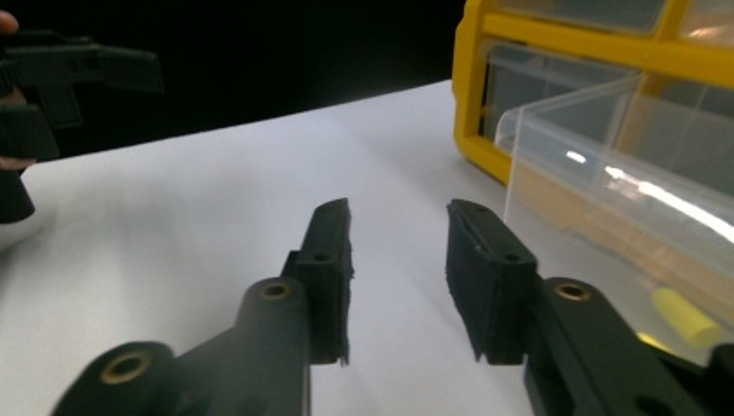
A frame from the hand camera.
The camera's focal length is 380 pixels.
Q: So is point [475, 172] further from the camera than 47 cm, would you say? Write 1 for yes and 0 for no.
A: 0
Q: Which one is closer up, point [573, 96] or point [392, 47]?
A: point [573, 96]
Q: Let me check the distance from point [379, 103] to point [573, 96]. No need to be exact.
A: 31 cm
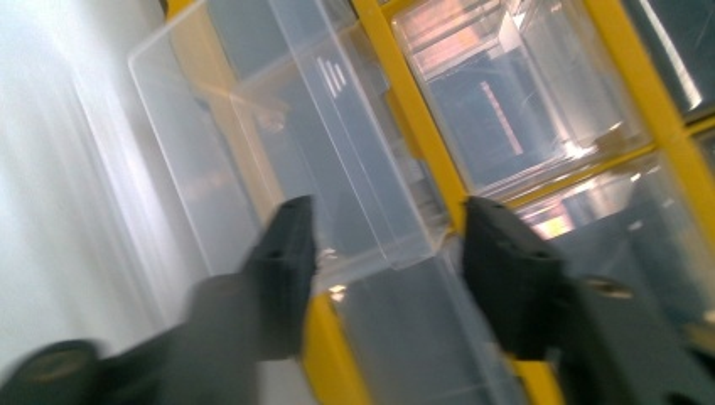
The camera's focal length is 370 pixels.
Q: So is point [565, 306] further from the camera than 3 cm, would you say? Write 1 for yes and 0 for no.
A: 1
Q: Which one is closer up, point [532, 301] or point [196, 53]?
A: point [532, 301]
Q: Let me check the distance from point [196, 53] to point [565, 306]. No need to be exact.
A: 14 cm
